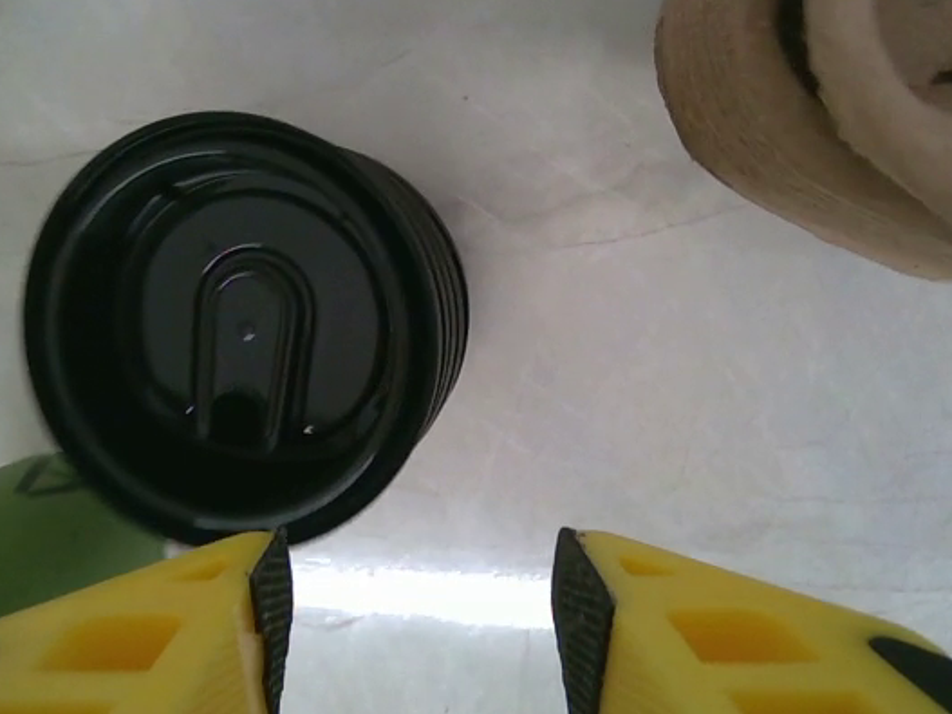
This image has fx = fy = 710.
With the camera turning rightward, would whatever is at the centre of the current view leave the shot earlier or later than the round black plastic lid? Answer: Later.
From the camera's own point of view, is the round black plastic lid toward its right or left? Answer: Left.
